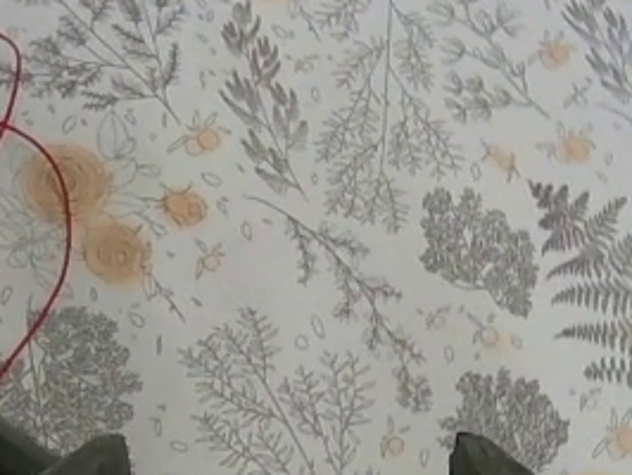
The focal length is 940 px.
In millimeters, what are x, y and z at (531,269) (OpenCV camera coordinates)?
(106, 17, 463)

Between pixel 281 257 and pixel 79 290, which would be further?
pixel 281 257

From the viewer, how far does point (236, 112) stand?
18.32 inches

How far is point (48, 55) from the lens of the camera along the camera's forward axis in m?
0.457

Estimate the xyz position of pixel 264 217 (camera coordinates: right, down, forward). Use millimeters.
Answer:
(-24, -9, 445)

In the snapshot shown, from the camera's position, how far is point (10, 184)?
42.5 cm

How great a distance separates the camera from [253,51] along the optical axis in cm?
48.2

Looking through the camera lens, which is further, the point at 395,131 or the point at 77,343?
the point at 395,131

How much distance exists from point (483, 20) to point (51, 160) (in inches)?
9.62

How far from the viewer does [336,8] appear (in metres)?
0.504

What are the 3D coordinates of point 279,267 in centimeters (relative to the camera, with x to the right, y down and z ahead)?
(-1.7, 1.5, 43.5)

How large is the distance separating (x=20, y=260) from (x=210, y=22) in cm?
15.9

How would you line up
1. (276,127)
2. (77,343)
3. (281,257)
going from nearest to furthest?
1. (77,343)
2. (281,257)
3. (276,127)

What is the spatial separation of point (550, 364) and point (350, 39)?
196 millimetres

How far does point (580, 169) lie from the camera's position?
0.495 meters

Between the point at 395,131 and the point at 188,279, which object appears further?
the point at 395,131

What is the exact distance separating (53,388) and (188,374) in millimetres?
58

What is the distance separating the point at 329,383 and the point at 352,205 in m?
0.091

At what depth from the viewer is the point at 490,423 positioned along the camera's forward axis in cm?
42.5

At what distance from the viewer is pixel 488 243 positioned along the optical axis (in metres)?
0.464

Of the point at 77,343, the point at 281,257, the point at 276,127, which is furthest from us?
the point at 276,127

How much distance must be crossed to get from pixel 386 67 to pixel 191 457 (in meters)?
0.227

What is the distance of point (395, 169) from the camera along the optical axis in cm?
47.1
